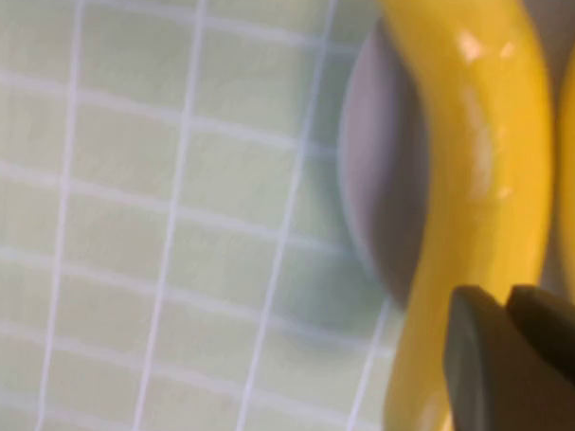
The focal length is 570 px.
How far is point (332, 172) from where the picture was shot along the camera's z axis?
23.0 centimetres

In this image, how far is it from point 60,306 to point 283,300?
0.346 feet

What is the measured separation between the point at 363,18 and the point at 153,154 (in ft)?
0.33

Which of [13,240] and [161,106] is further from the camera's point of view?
[13,240]

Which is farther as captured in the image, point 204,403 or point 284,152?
point 204,403

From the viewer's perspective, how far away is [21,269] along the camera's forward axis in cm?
26.4

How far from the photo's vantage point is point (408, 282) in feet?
0.75

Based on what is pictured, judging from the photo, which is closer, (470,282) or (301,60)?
(470,282)

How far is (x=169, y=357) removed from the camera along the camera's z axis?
0.873ft

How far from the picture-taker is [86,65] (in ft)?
0.77

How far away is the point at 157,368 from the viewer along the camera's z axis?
0.27m

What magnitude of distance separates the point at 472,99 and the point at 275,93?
0.258ft

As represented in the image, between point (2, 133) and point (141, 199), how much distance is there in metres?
0.07

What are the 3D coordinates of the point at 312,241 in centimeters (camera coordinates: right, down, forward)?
(1.0, 1.1, 24.1)

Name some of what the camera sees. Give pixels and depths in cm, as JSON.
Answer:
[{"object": "plate", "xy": [377, 196], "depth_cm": 22.2}, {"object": "banana", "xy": [472, 139], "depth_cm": 18.3}]

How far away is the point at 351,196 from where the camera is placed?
22.4 centimetres

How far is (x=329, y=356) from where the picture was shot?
0.842ft

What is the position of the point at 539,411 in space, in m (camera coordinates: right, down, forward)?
(0.031, 0.024, 0.072)
